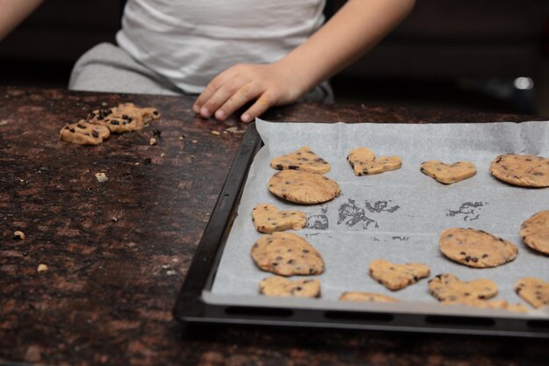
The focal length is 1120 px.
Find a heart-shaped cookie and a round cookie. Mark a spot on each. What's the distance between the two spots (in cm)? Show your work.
Heart-shaped cookie: at (460, 288), depth ≈ 103.2 cm
Round cookie: at (476, 247), depth ≈ 109.5 cm
Offset in the image plane ≈ 4.2 cm
Depth offset = 109.5 − 103.2 = 6.3 cm
Distance = √(offset in the image plane² + depth offset²) = √(4.2² + 6.3²) = 7.6 cm
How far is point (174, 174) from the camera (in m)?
1.27
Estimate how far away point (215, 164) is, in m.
1.30
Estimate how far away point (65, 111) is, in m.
1.46
